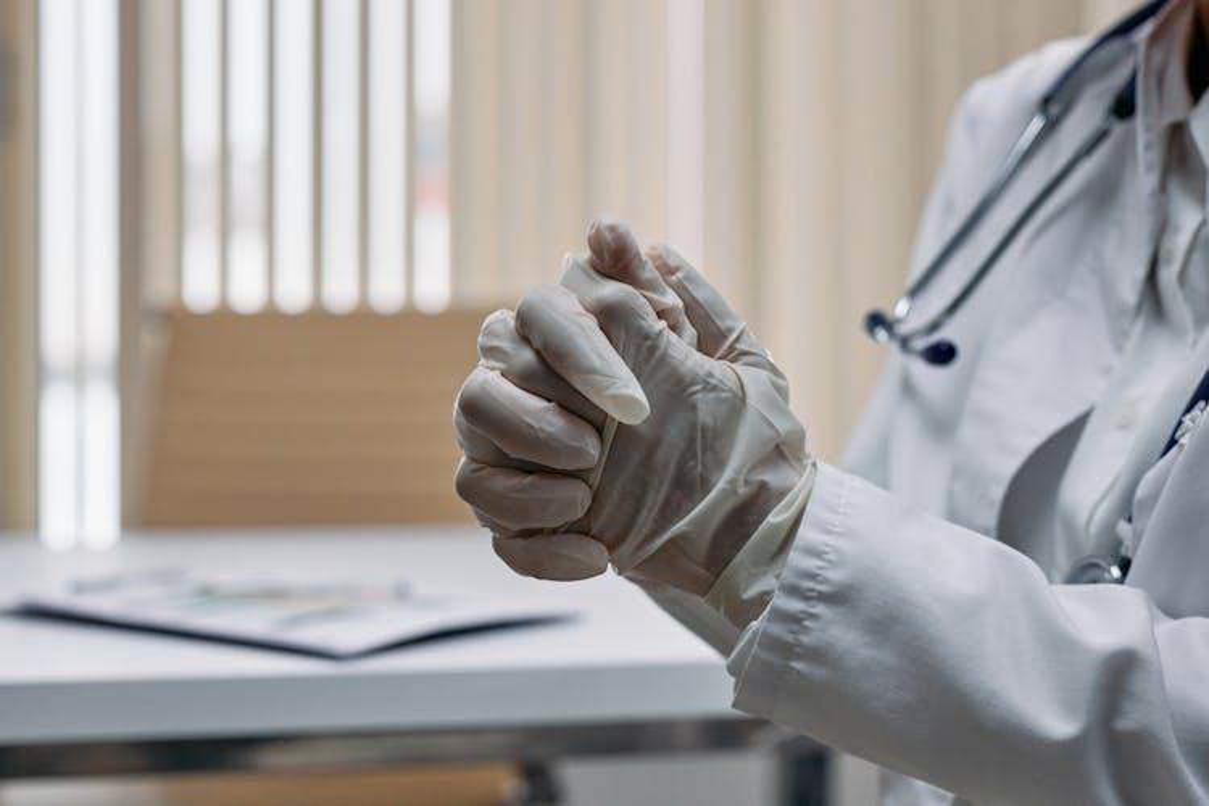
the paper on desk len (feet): 1.0
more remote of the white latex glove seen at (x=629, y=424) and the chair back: chair back
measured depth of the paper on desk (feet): 4.3
